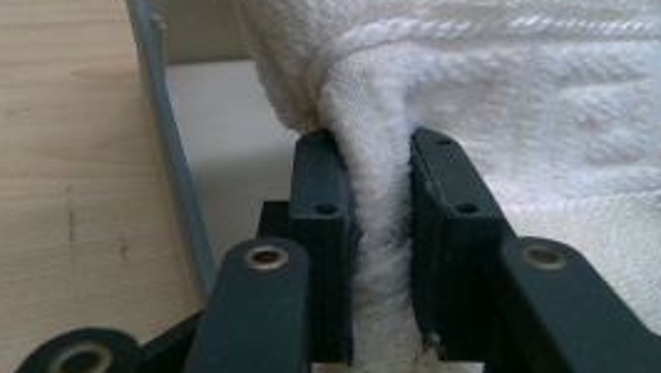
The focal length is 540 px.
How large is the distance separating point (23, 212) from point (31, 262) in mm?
26

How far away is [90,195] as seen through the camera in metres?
0.261

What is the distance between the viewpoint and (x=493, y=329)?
0.080m

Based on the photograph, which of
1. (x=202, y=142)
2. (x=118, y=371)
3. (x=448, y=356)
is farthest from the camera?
(x=202, y=142)

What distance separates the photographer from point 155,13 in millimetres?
282

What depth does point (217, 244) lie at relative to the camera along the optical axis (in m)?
0.256

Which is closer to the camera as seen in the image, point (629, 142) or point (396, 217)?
point (396, 217)

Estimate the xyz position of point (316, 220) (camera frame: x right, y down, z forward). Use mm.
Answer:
(-2, 5, 77)

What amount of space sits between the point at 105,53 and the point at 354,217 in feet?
0.921

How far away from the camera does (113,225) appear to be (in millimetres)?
256

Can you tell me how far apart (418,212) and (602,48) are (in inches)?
3.04

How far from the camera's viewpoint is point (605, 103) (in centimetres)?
13.0

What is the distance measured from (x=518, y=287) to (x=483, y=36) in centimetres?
6.5

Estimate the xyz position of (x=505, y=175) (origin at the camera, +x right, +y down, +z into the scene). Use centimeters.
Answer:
(3.8, -0.3, 11.9)

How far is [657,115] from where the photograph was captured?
137 millimetres

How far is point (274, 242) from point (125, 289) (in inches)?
7.39

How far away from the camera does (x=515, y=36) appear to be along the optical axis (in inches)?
4.69

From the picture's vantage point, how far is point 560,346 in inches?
2.25

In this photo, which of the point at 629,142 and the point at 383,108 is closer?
the point at 383,108

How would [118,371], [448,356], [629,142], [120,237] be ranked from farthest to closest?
1. [120,237]
2. [629,142]
3. [448,356]
4. [118,371]

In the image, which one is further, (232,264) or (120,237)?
(120,237)

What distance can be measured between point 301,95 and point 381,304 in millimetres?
42

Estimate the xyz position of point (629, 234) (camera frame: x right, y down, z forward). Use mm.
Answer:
(70, 11, 128)
